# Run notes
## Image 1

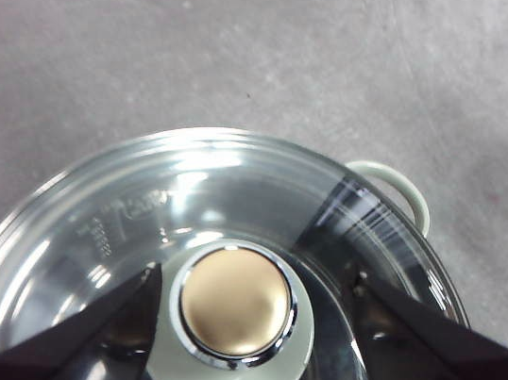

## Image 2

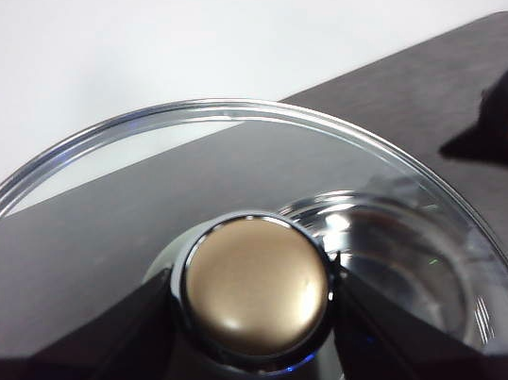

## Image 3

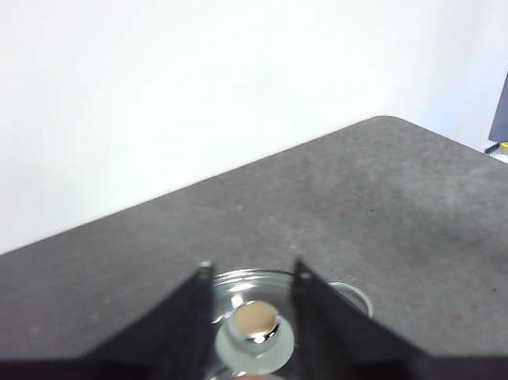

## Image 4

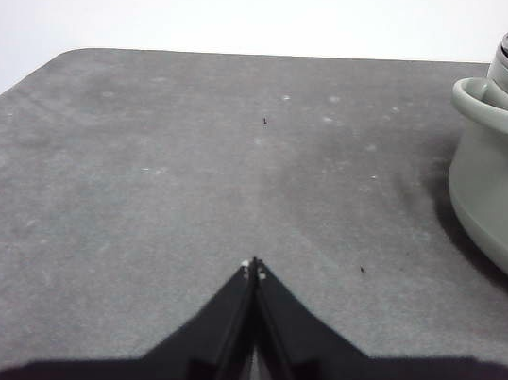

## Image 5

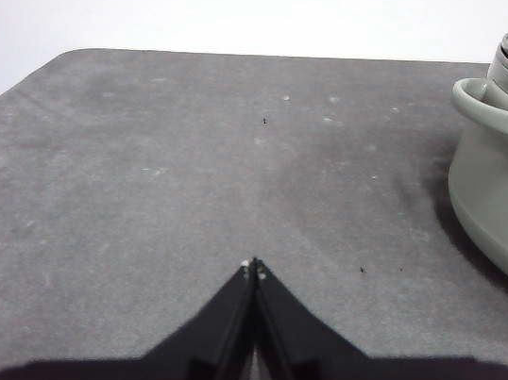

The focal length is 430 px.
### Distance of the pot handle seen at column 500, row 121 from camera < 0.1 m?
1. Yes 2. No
2

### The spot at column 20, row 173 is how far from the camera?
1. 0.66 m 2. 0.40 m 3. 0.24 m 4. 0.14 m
2

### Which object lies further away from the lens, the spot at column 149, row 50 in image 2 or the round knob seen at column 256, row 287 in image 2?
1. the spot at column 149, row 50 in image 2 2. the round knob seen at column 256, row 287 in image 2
1

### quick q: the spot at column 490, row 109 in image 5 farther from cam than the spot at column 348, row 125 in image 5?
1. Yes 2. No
2

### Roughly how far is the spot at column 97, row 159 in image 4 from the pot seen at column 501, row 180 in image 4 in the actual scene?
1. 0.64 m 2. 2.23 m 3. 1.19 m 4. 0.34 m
4

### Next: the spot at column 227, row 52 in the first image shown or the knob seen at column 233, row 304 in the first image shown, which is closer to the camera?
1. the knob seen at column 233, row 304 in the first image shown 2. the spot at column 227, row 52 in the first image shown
1

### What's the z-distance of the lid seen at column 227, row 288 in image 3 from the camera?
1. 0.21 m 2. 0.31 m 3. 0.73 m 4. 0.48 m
4

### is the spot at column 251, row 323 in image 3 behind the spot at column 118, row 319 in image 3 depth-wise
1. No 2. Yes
1

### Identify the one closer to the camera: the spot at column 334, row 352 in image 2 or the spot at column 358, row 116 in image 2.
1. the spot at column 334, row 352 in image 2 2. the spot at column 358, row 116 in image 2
1

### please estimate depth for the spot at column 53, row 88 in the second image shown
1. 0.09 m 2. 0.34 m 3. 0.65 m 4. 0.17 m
3

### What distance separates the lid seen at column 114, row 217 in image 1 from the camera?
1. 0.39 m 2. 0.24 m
2

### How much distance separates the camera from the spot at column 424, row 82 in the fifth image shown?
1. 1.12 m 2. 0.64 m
2

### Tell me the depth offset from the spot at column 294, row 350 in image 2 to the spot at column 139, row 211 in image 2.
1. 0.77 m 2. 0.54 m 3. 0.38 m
2

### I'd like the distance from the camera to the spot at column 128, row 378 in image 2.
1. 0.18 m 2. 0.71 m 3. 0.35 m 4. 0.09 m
4

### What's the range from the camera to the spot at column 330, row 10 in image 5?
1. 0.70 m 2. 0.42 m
1

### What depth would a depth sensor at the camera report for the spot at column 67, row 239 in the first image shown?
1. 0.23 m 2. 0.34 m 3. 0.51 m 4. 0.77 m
1

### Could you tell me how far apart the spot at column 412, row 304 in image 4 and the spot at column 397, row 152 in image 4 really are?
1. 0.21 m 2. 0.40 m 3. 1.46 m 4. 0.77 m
1

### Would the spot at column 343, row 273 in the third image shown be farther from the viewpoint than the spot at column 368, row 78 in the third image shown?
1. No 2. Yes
1

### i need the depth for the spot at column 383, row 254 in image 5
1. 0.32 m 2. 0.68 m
1

